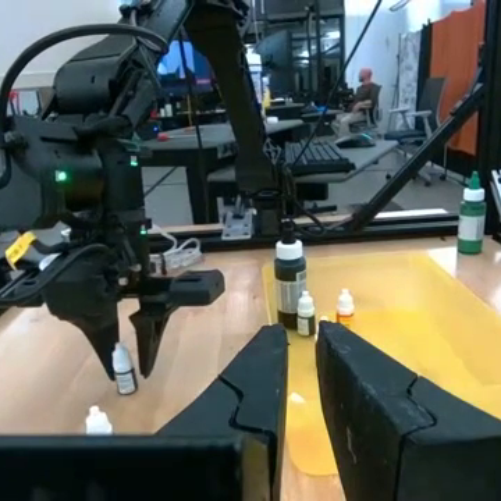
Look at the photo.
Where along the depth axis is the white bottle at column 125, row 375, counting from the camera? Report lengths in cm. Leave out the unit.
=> 40.3
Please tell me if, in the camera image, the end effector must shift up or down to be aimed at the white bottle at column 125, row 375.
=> down
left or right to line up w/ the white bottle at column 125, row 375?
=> left
